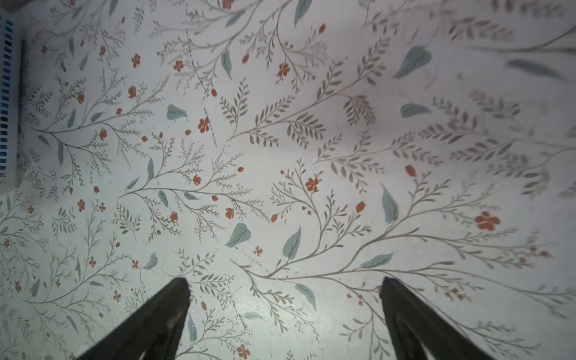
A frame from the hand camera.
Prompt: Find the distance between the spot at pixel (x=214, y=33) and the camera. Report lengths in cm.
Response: 23.3 centimeters

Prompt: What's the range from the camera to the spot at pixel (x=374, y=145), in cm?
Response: 18.0 centimeters

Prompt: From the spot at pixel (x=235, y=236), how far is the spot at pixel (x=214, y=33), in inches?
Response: 8.7 inches

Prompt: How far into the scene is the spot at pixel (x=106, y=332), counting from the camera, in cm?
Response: 27.4 centimeters

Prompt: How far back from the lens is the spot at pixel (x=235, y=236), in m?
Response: 0.219 meters

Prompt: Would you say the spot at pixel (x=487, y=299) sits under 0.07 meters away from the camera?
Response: No

